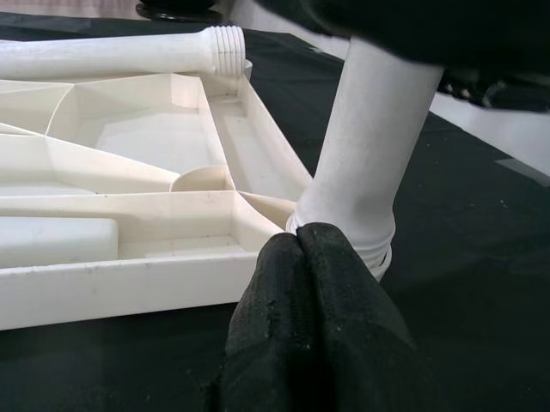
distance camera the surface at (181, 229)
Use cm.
That's 19.3 centimetres.

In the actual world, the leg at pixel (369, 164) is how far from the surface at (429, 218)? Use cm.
approx 15.4 centimetres

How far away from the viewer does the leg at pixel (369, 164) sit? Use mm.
Depth: 138 millimetres.

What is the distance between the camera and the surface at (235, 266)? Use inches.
Depth: 6.1 inches.

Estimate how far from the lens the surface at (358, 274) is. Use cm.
Roughly 6.8 centimetres from the viewpoint.

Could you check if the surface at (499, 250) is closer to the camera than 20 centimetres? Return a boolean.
False

